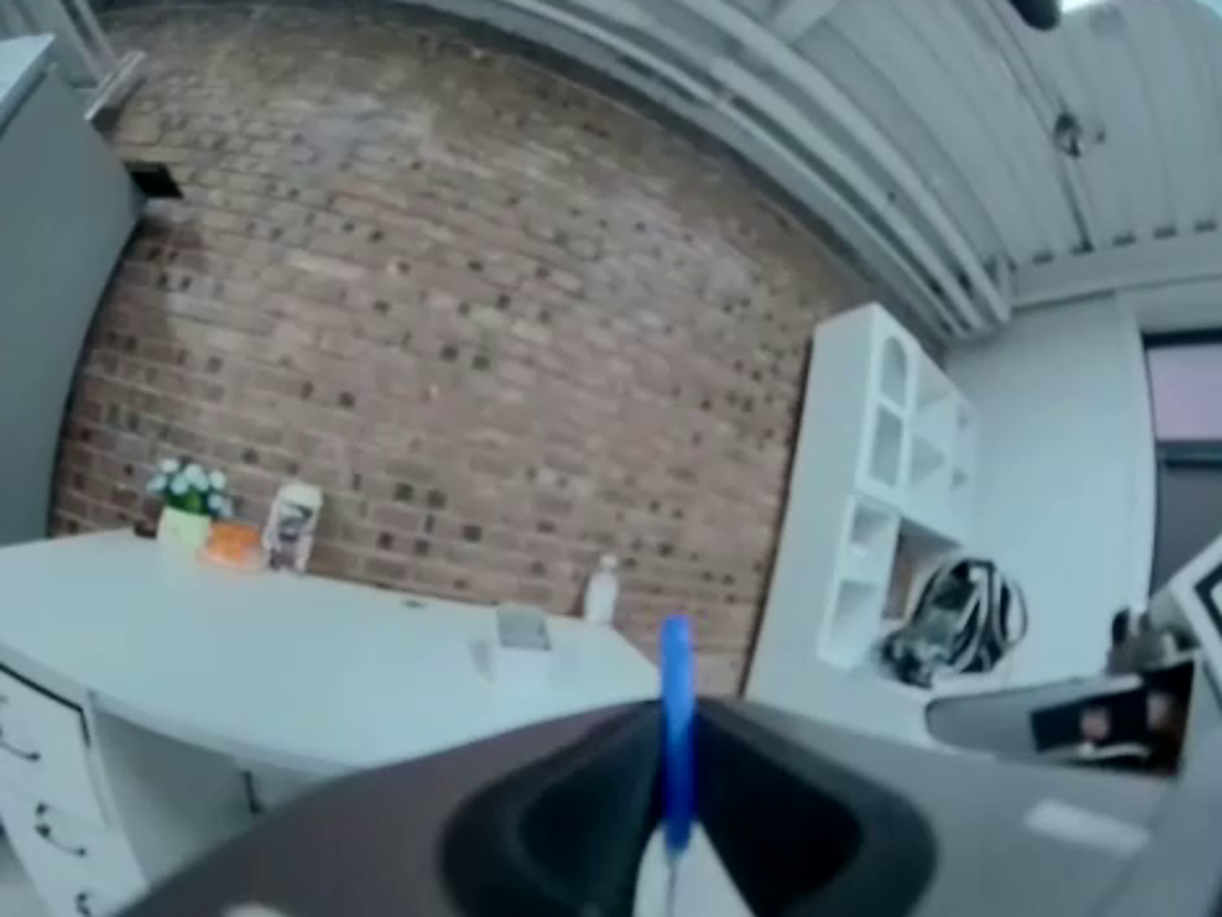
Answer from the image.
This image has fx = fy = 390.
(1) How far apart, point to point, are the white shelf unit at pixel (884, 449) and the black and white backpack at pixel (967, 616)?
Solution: My estimate is 0.616 m.
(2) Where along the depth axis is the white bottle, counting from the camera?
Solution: Around 0.944 m.
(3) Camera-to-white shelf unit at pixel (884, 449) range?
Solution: 1.253 m, roughly.
